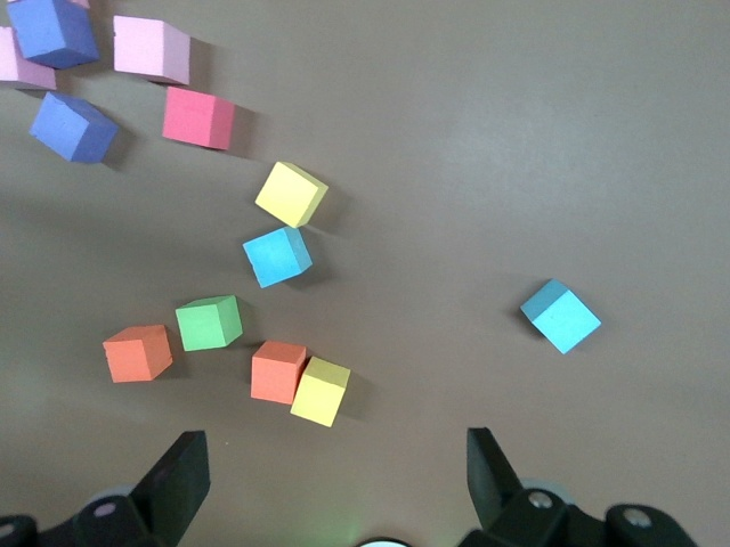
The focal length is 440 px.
Prompt: Depth of the surface at (386, 218) from the viewer, in centimetres? Just the number.
Response: 58.7

Prompt: What distance is the surface at (354, 341) from the camera at, in centimetres? Just the number.
Response: 63.0

Prompt: Give me the depth of the surface at (168, 258). Report lengths in centimetres. Just the number.
Response: 63.5

Prompt: From this vantage point, how far off is the surface at (591, 158), in centimetres? Just the number.
Response: 54.2

Prompt: depth from camera for the surface at (213, 241)
Report lengths in centimetres. Just the number.
Response: 62.2

Prompt: How far is the surface at (582, 405) from where the picture was taken, in centimetres? Just the number.
Response: 61.1

Prompt: For this image, determine the depth of the surface at (245, 29). Report lengths in centimetres. Just the number.
Response: 55.6

